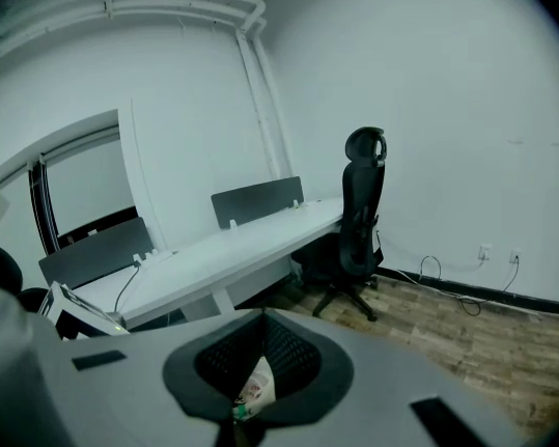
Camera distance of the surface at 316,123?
Around 126.3 cm

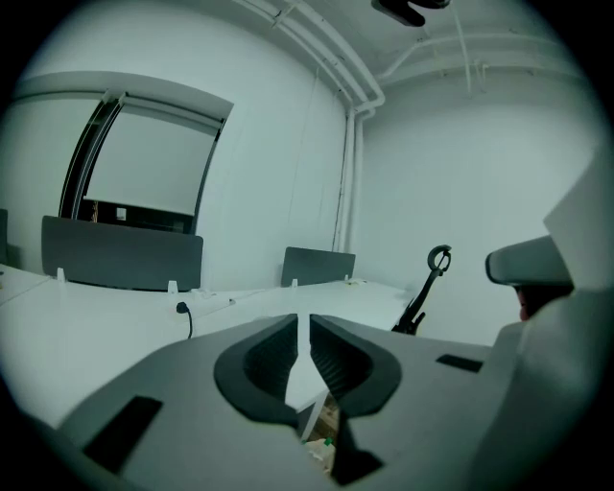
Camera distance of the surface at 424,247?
Around 110.2 cm

